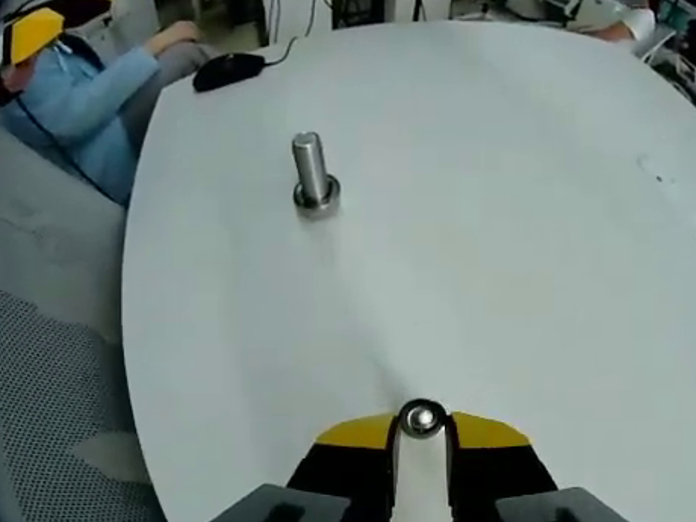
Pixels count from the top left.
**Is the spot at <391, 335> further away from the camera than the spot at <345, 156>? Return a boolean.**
false

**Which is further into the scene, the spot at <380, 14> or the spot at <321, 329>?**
the spot at <380, 14>

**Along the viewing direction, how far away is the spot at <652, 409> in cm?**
13.6 cm

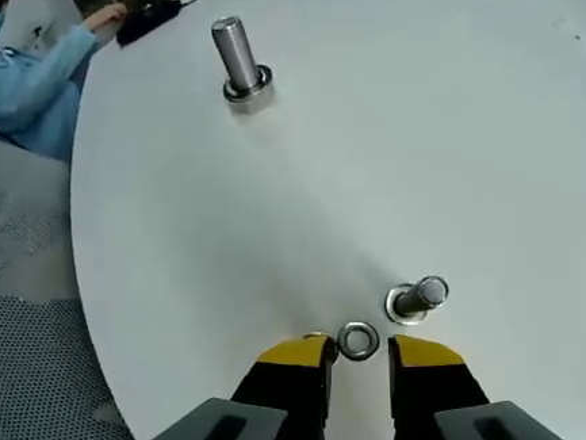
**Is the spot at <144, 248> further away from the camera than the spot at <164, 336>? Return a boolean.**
true

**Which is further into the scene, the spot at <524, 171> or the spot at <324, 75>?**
the spot at <324, 75>

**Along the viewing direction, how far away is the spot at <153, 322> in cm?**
15.0 cm

